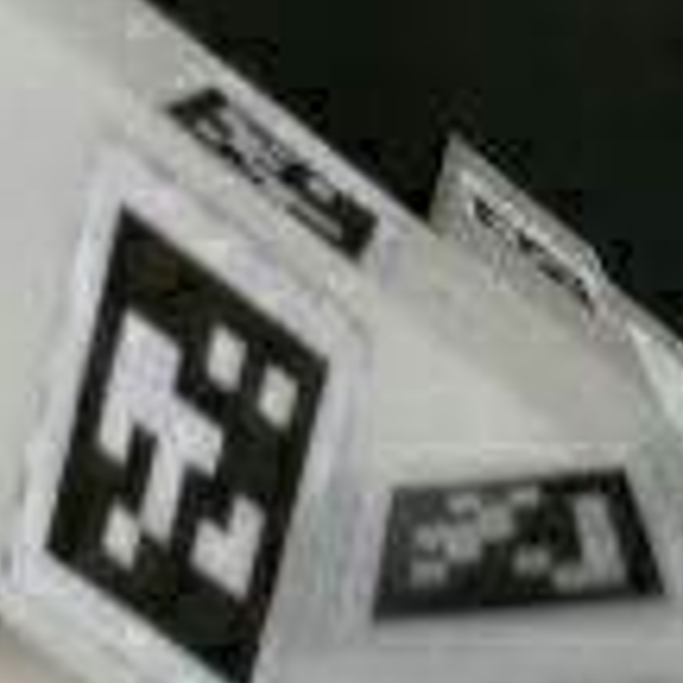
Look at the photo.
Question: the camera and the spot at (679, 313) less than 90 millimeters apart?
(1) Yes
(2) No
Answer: (2)

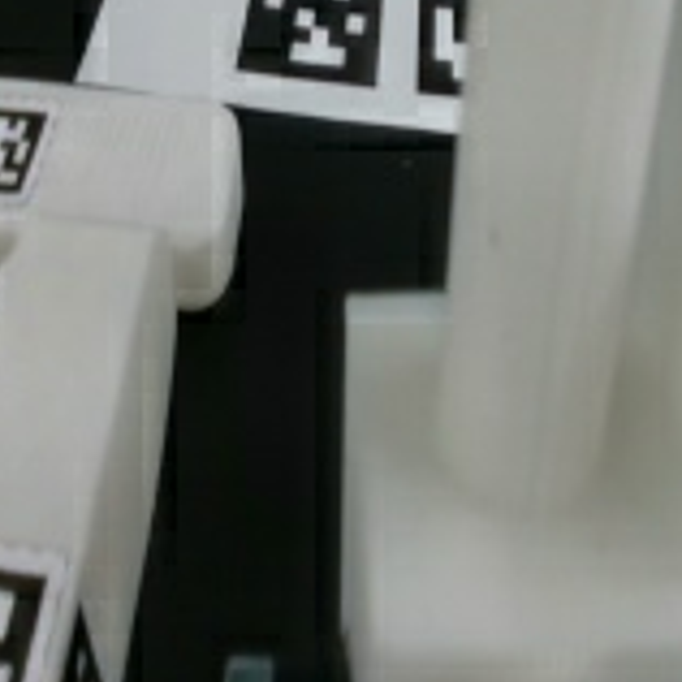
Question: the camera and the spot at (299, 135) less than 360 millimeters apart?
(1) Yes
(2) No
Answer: (1)

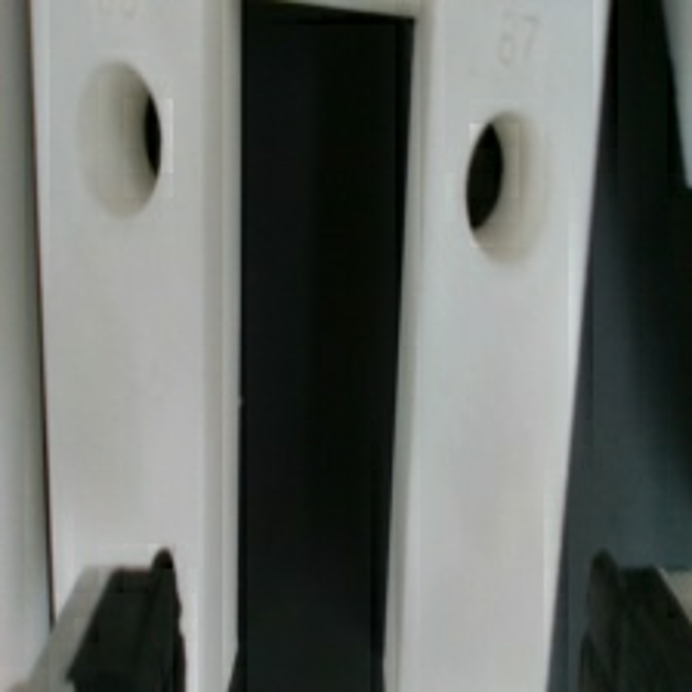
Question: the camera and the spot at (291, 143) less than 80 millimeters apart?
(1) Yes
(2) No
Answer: (2)

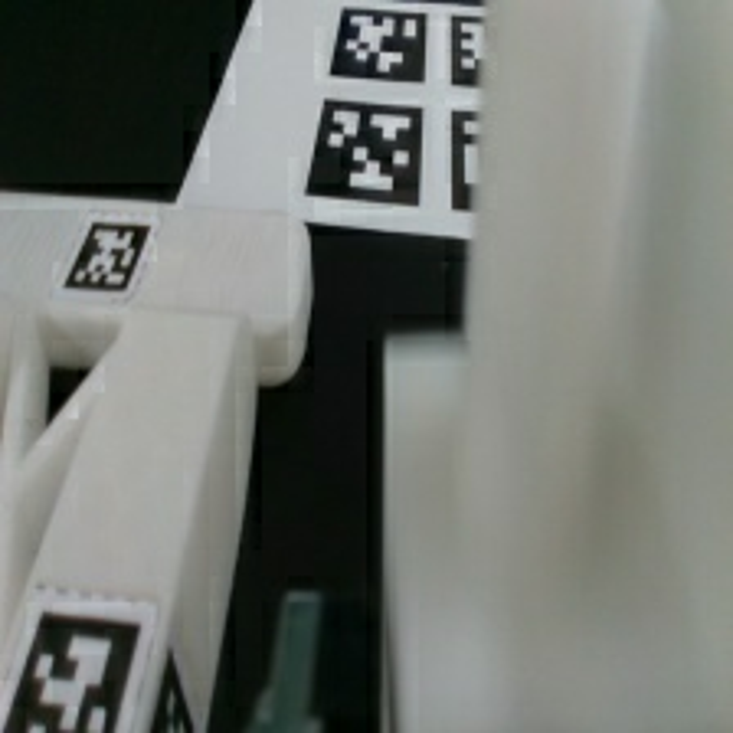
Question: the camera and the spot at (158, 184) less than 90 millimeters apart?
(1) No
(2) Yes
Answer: (1)

